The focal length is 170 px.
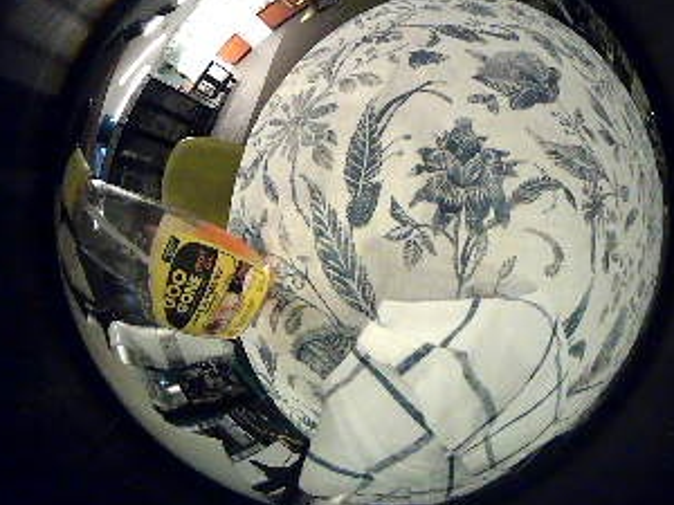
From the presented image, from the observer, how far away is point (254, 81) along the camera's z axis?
1678 millimetres

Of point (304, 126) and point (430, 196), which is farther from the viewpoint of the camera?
point (304, 126)

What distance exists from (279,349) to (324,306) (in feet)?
0.28

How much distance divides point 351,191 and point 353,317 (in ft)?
0.31

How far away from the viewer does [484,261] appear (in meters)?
0.08

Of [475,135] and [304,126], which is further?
[304,126]

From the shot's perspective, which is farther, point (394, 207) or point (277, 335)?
point (277, 335)

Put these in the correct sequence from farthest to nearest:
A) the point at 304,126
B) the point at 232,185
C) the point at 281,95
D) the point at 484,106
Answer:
the point at 232,185, the point at 281,95, the point at 304,126, the point at 484,106

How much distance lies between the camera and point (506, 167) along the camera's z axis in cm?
6.5

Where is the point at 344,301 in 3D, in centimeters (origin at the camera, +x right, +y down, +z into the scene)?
(0.5, 3.8, 13.1)

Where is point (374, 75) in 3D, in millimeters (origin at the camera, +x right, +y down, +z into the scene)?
(30, -166, 101)

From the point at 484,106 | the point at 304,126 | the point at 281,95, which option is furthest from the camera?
the point at 281,95

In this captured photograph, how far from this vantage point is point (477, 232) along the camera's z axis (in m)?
0.08

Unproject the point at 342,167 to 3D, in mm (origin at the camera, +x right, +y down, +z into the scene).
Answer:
(3, -68, 125)

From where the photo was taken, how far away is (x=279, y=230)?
6.37 inches

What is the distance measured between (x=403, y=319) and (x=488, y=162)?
111 millimetres

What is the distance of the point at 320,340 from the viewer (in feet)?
0.47

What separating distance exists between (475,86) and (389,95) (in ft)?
0.25

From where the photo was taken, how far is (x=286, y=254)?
0.518ft

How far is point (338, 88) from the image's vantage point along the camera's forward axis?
121mm

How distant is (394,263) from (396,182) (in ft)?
0.18

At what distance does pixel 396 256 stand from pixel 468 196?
6.2 cm

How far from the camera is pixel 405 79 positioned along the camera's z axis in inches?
3.47
